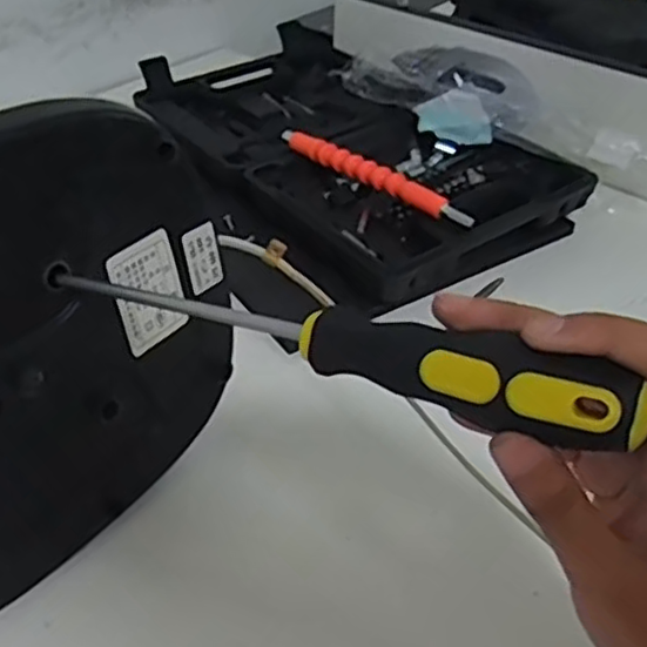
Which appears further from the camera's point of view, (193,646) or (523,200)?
(523,200)

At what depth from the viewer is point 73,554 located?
0.349 meters

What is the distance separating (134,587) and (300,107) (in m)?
0.459

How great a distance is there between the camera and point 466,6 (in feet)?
2.511

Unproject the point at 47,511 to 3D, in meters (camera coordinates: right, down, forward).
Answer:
(-0.117, 0.080, 0.328)

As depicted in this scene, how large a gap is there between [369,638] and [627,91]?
0.456m

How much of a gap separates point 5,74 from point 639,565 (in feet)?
2.132

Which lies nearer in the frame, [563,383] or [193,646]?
[563,383]

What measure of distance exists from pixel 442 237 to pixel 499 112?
0.166m

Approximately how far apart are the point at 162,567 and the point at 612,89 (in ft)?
1.581

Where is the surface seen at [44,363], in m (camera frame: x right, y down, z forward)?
(-0.112, 0.016, 0.309)

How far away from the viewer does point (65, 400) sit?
321 millimetres

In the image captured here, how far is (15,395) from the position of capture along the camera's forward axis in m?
0.302

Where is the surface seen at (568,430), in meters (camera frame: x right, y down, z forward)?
(0.068, 0.029, 0.213)

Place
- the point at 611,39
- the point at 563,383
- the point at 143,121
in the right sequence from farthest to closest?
the point at 611,39, the point at 143,121, the point at 563,383

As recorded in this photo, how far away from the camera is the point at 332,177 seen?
569mm

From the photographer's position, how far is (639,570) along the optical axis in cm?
22.0

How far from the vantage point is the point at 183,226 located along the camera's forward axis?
0.349 metres

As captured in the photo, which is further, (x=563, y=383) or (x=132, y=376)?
(x=132, y=376)

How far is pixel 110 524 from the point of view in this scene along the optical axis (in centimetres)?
36.2

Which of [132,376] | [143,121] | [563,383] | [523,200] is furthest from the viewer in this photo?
[523,200]

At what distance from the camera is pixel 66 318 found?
1.017 ft

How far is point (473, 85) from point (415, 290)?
219 millimetres
